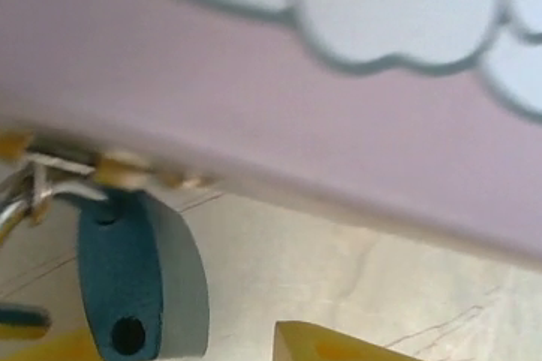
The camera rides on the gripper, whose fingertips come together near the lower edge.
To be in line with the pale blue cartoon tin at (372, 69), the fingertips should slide 1.1 cm right.
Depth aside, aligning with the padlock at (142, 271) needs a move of 0.8 cm left and 2.3 cm up.
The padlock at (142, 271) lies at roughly 7.5 cm from the camera.
